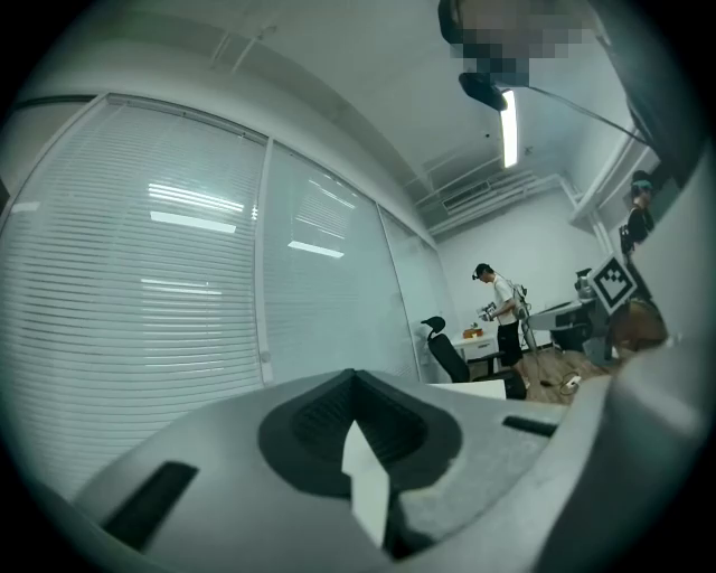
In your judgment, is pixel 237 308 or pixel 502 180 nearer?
pixel 237 308

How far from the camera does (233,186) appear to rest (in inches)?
22.08

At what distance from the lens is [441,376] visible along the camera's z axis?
157.8cm

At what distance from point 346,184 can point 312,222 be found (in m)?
0.659

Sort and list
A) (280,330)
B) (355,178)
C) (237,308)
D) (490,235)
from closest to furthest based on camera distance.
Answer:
(237,308)
(280,330)
(355,178)
(490,235)

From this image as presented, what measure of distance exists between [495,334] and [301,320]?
2.333 metres

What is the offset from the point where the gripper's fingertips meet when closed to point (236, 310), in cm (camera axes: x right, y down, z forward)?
(-40.8, 2.7, 37.1)

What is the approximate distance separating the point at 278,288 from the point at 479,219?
4004 millimetres

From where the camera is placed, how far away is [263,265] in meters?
0.593

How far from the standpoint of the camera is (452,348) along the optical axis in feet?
4.860

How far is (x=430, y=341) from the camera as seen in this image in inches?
52.06

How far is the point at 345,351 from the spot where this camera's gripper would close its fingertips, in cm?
71.2

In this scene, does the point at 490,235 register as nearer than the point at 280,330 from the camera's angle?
No

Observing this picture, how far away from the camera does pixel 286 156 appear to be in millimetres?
852

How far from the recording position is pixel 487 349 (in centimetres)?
224.0

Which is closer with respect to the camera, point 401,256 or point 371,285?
point 371,285

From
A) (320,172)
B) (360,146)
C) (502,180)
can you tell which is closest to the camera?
(320,172)

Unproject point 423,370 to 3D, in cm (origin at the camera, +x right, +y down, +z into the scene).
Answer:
(54.7, 72.1, 129.2)

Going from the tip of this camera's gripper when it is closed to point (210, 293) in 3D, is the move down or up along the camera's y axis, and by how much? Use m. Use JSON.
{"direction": "up", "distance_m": 0.029}

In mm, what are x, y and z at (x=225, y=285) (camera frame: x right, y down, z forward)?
(-439, 0, 472)

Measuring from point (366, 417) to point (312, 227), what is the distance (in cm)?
89.4

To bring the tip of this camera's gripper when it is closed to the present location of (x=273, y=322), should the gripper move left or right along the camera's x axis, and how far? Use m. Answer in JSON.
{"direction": "left", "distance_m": 0.316}

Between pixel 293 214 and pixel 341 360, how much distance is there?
29.47 inches

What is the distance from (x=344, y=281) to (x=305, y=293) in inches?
10.16

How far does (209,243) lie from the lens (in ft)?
1.504

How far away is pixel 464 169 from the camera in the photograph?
232.0 centimetres

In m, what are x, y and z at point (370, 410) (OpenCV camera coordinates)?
(0.007, 0.071, 0.084)
